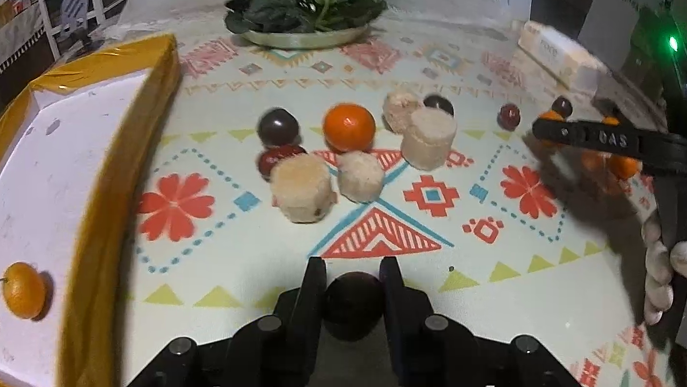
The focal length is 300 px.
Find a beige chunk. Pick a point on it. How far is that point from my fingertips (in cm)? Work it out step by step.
Where the fingertips would meet: pixel (352, 266), depth: about 13.1 cm
Beige chunk: pixel (427, 142), depth: about 18.1 cm
Ahead = object depth - fingertip depth = 18.1 - 13.1 = 5.0 cm
Right of the fingertips: about 4.7 cm
Down from the fingertips: about -6.3 cm
Total distance = sqrt(ahead^2 + right^2 + down^2) = sqrt(5.0^2 + 4.7^2 + (-6.3)^2) = 9.3 cm
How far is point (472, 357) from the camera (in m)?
0.063
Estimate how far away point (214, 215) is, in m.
0.159
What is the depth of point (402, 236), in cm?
16.4
